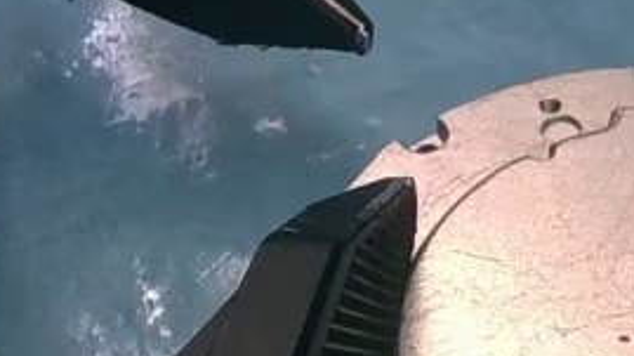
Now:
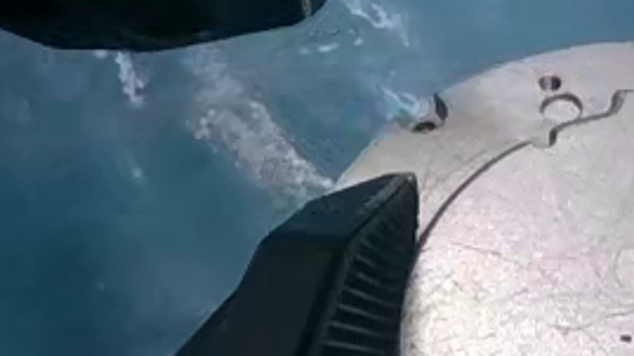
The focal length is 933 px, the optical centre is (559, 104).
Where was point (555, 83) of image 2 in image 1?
moved
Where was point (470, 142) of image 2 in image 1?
moved
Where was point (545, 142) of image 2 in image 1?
moved
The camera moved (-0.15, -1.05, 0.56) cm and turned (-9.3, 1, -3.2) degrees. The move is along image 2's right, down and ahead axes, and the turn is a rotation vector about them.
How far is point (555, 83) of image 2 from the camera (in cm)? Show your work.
Match in image 1: it moved, so can't triangulate
Depth by eye: about 12.1 cm
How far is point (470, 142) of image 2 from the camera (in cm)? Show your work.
Match in image 1: it moved, so can't triangulate
Depth by eye: about 11.3 cm
